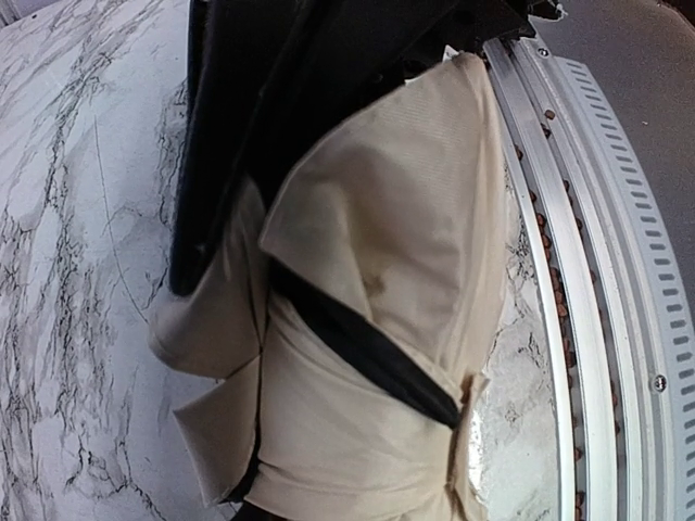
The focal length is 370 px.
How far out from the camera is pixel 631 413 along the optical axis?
0.151m

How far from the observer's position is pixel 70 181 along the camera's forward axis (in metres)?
0.198

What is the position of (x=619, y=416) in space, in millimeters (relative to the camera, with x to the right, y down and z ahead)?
(143, 80, 151)

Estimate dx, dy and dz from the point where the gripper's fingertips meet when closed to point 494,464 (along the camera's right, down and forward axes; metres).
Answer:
(0.063, 0.037, 0.050)

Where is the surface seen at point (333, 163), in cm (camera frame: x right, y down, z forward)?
(-0.3, -1.4, 4.9)

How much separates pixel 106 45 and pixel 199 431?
15.35 inches

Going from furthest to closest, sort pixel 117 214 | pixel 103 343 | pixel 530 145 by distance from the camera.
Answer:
pixel 530 145, pixel 117 214, pixel 103 343

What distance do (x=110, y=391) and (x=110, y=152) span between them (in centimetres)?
15.9

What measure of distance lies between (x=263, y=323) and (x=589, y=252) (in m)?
0.202

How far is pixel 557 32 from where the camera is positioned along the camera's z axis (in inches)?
10.98

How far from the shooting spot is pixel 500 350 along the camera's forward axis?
16.4 centimetres

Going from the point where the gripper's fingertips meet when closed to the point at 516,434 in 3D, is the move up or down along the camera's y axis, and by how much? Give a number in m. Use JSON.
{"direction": "down", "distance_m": 0.025}

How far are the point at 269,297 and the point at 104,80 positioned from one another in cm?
31.7

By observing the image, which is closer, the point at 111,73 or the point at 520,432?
the point at 520,432

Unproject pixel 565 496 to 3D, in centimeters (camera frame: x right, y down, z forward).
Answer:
(10.4, 11.3, 13.6)

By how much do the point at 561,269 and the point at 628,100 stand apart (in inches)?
8.32

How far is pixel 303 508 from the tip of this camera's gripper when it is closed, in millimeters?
44

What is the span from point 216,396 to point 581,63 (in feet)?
1.231

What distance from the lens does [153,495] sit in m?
0.133

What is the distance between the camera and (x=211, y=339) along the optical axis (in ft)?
0.179

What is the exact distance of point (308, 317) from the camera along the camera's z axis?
2.09 inches

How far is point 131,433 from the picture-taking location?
0.469ft

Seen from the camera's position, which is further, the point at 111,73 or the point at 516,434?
the point at 111,73

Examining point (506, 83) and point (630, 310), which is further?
point (506, 83)

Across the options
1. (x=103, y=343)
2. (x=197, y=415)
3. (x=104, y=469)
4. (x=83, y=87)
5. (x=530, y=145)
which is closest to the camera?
(x=197, y=415)

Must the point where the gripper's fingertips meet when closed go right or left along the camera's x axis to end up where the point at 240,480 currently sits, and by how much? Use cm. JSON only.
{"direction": "left", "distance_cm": 2.3}

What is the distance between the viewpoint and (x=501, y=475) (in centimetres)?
14.1
